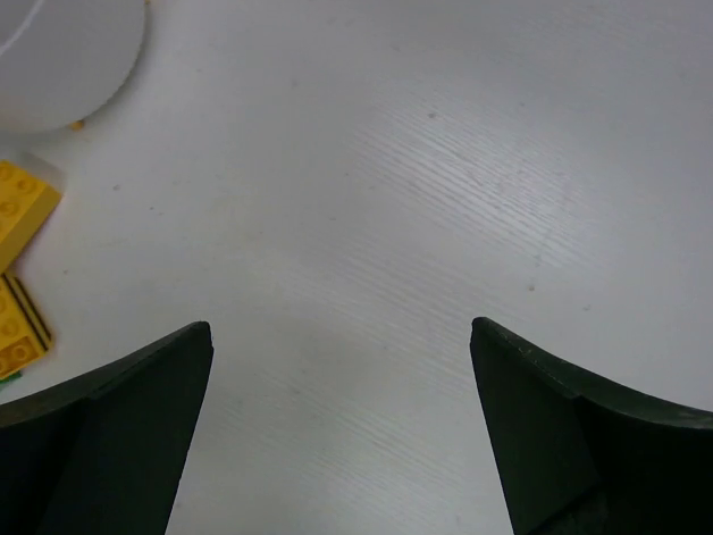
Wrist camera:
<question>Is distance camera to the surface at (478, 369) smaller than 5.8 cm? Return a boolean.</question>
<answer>False</answer>
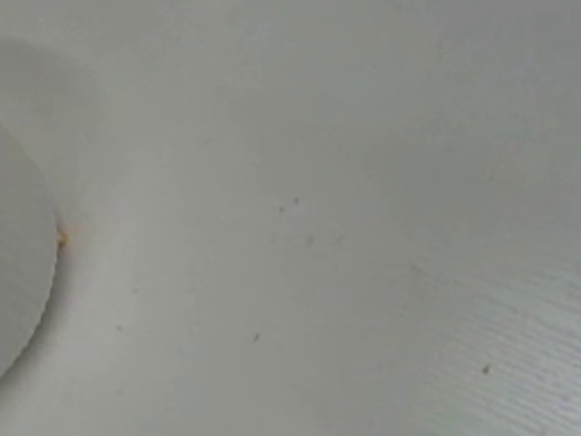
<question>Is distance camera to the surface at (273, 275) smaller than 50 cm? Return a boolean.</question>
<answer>True</answer>
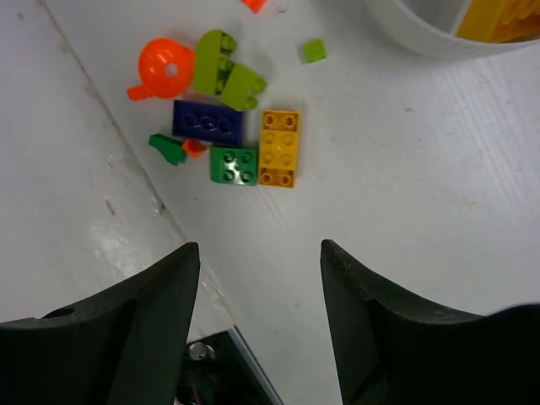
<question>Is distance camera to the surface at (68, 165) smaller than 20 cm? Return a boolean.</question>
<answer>False</answer>
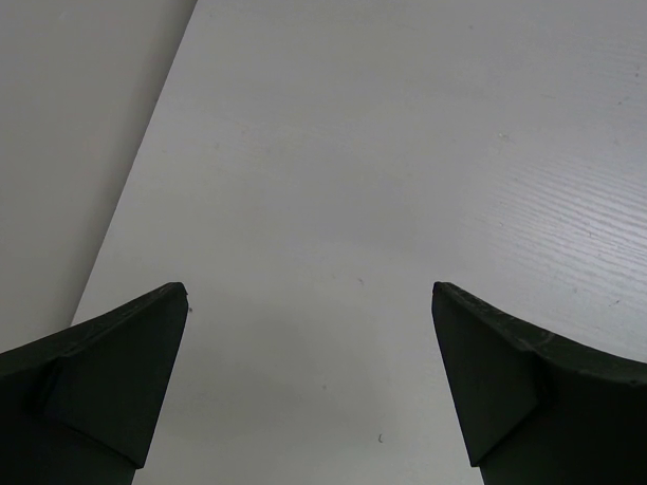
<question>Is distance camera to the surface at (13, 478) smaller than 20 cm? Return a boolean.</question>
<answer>True</answer>
